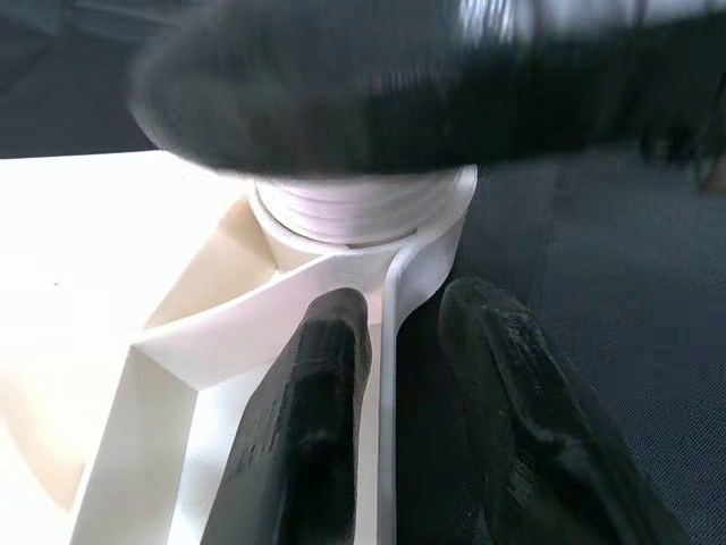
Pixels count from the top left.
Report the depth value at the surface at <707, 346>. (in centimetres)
Around 13.5 cm.

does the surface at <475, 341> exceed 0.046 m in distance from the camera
Yep

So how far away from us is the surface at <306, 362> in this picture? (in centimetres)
Somewhere near 6.8 cm.

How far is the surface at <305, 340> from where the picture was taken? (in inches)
2.9 in.

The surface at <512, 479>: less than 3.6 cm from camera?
Nope

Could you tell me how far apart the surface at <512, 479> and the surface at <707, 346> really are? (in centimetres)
Just about 10.9 cm.

